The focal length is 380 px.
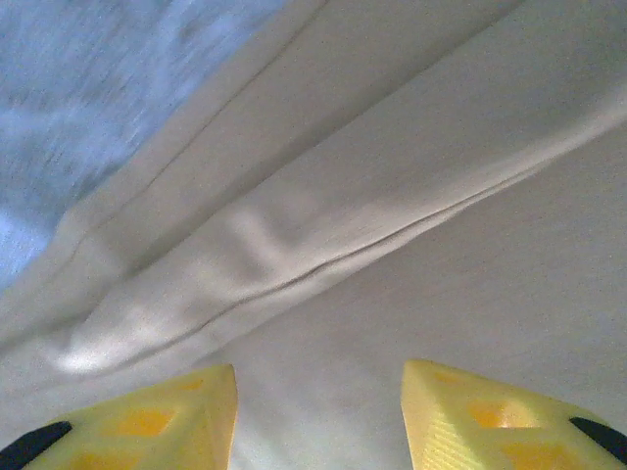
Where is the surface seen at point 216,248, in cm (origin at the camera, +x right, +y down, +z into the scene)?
(-4.6, 0.6, 17.9)

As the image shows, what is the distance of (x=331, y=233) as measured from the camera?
0.525ft

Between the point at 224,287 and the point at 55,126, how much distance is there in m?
0.113

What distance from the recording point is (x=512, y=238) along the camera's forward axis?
0.461 ft

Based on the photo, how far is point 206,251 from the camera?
0.181m

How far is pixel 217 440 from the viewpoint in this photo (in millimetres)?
78

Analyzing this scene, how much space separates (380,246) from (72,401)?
0.234 meters

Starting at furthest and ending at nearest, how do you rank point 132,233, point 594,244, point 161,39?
point 132,233, point 161,39, point 594,244

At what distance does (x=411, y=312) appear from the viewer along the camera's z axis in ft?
0.528

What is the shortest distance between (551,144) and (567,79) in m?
0.020

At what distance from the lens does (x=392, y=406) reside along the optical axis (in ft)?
0.586

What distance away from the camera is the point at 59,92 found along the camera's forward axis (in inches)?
6.93

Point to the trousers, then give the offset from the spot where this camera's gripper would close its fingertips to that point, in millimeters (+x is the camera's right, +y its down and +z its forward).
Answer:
[392,196], offset (29, -51, 55)

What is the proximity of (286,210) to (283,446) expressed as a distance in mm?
133

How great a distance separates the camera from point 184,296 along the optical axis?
0.193 m

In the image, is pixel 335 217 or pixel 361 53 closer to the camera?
pixel 361 53

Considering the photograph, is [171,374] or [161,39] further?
[171,374]

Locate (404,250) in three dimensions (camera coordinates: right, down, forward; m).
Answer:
(0.036, 0.006, 0.153)
